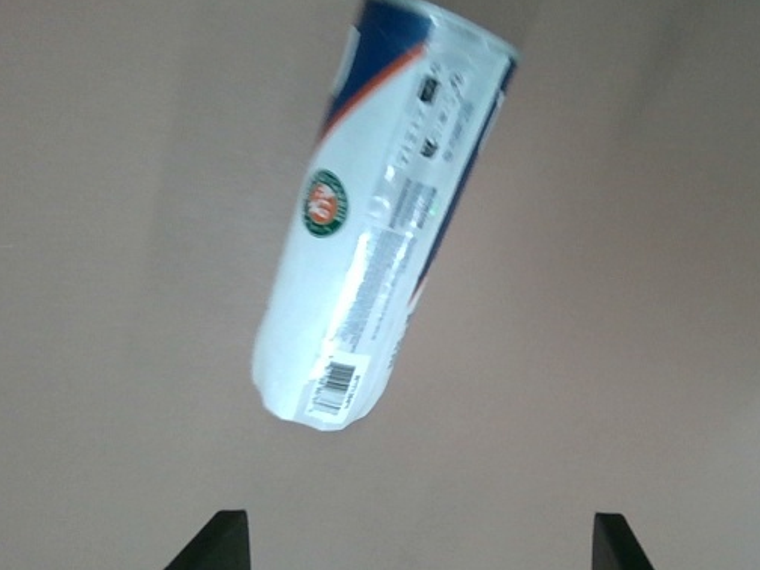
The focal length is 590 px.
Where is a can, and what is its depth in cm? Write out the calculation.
Position in the image: (379, 214)
Opposite edges: (294, 421), (447, 13)
Span in pixels = √((447 - 294)² + (421 - 13)²) = 436 px
True span ≈ 20.3 cm
Depth = focal length × true span / span in pixels = 590 × 20.3 / 436 = 27.5 cm
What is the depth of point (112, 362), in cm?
35.6
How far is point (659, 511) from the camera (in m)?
0.43
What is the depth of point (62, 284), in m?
0.33
